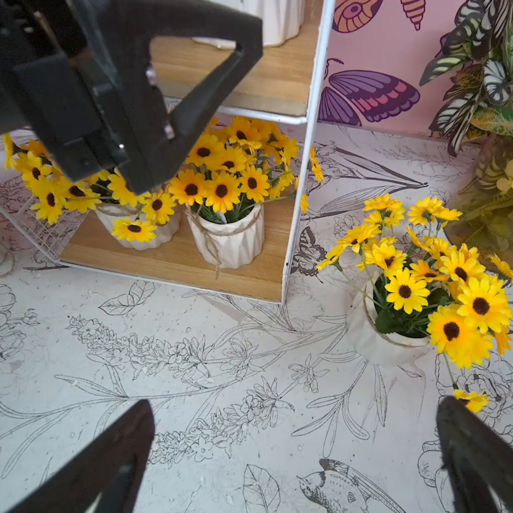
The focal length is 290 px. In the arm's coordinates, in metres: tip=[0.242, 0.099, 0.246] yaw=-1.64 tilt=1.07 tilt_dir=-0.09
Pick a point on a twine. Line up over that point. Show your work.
Twine: at (193, 216)
Where the gripper would land: (286, 449)
Error right in the image ≈ -0.107 m
Error up in the image ≈ 0.189 m
Image right, in the arm's axes = (cos(yaw), sin(yaw)) = (cos(-1.64), sin(-1.64)) = (-0.069, -0.998)
Image up, in the arm's axes = (-sin(yaw), cos(yaw)) = (0.998, -0.069)
Move = error right · image right + error up · image up = -0.107 · (-0.069, -0.998) + 0.189 · (0.998, -0.069) = (0.196, 0.094) m
Target = tip + move = (0.242, 0.099) + (0.196, 0.094) = (0.438, 0.193) m
Distance to move = √(0.196² + 0.094²) = 0.217 m
Already lined up (within 0.02 m)? 0.217 ≥ 0.02, so no
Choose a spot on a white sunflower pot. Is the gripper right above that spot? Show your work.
White sunflower pot: at (238, 246)
Where the gripper would land: (286, 449)
Error right in the image ≈ -0.063 m
Error up in the image ≈ 0.184 m
Image right, in the arm's axes = (cos(yaw), sin(yaw)) = (cos(-1.64), sin(-1.64)) = (-0.069, -0.998)
Image up, in the arm's axes = (-sin(yaw), cos(yaw)) = (0.998, -0.069)
Move = error right · image right + error up · image up = -0.063 · (-0.069, -0.998) + 0.184 · (0.998, -0.069) = (0.188, 0.050) m
Target = tip + move = (0.242, 0.099) + (0.188, 0.050) = (0.430, 0.149) m
Distance to move = √(0.188² + 0.050²) = 0.195 m
Lined up (within 0.02 m)? 0.195 ≥ 0.02, so no
